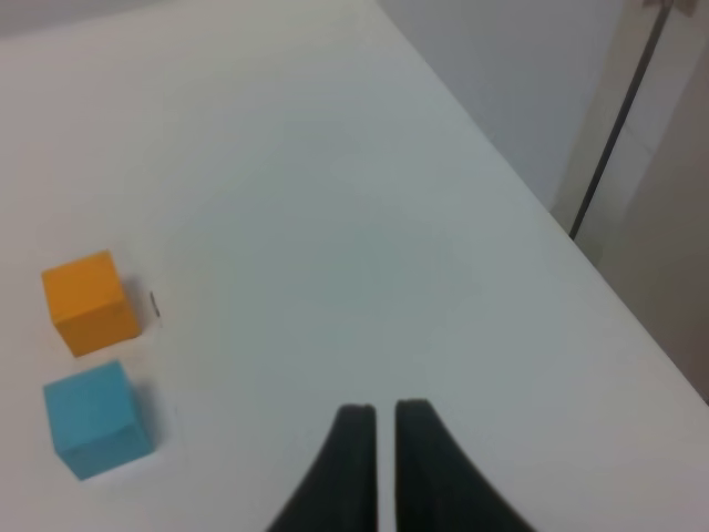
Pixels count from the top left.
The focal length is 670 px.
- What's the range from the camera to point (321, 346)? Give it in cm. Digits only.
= 40.6
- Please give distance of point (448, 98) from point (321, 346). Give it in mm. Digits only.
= 262
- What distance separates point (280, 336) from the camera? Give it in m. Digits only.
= 0.411
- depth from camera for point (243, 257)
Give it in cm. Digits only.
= 45.3
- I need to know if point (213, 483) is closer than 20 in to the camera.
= Yes.
